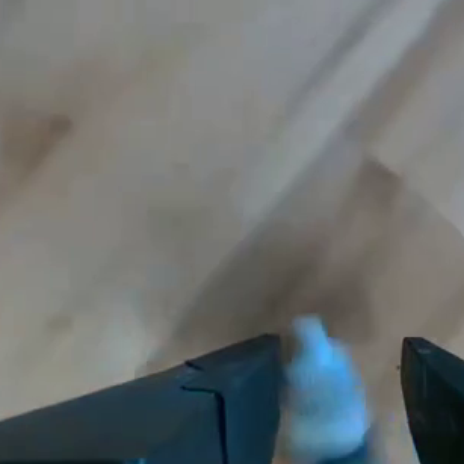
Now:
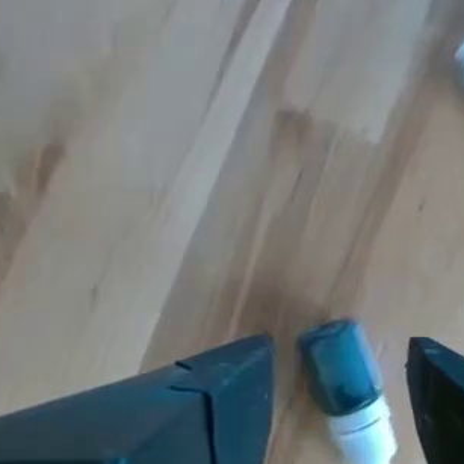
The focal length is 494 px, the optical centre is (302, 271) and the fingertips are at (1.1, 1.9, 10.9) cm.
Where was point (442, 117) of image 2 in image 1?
out of view
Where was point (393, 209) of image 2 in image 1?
out of view
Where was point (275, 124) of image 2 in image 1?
[360, 174]
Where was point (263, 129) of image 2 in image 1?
[343, 174]
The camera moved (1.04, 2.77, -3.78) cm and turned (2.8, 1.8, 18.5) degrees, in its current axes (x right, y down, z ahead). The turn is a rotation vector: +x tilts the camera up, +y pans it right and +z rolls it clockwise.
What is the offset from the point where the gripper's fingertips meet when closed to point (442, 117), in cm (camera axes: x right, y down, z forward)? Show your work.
Match in image 1: out of view, so can't triangulate
Estimated depth ≈ 16.5 cm
Right of the camera = (x - centre x) * depth / focal length = (442 - 302) * 16.5 / 494 = 4.7 cm
Down from the camera = (y - centre y) * depth / focal length = (117 - 271) * 16.5 / 494 = -5.1 cm
From the fingertips = (right, down, depth) - fingertips = (4.7, -5.1, 16.5) - (1.1, 1.9, 10.9) = (3.6, -7.0, 5.6) cm
Would closing now pinch that exact spot? no
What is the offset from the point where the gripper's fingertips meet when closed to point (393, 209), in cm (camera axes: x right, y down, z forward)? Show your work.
Match in image 1: out of view, so can't triangulate
Estimated depth ≈ 15.9 cm
Right of the camera = (x - centre x) * depth / focal length = (393 - 302) * 15.9 / 494 = 2.9 cm
Down from the camera = (y - centre y) * depth / focal length = (209 - 271) * 15.9 / 494 = -2.0 cm
From the fingertips = (right, down, depth) - fingertips = (2.9, -2.0, 15.9) - (1.1, 1.9, 10.9) = (1.8, -3.9, 5.0) cm
Would closing now pinch that exact spot? no
